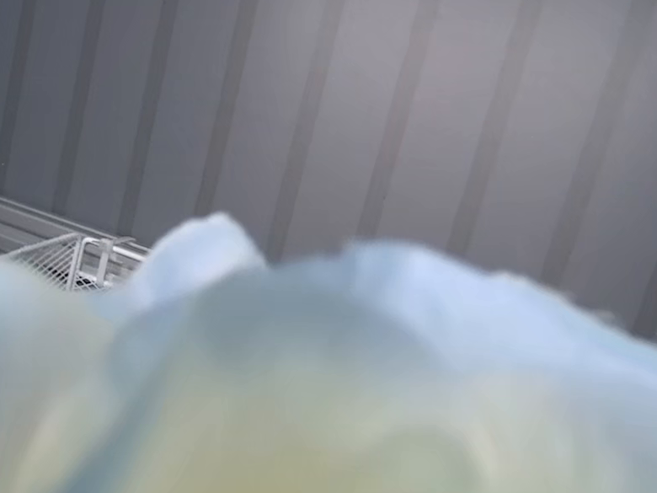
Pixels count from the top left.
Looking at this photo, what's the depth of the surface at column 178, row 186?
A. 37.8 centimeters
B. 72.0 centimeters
A
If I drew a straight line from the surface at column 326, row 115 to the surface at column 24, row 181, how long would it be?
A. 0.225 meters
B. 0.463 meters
A
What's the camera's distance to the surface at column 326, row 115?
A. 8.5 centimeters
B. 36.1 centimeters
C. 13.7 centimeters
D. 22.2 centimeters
B
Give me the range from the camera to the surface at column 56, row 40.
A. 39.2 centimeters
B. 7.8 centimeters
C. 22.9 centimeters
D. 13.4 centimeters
A
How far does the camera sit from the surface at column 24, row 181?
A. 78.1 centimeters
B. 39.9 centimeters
B
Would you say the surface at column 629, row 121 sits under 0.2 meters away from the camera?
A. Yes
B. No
B
